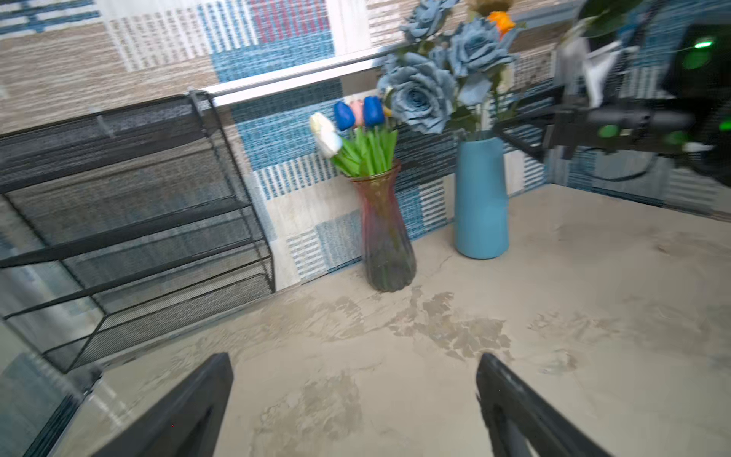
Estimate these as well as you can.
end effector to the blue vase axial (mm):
362
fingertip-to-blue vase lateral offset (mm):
right: 226
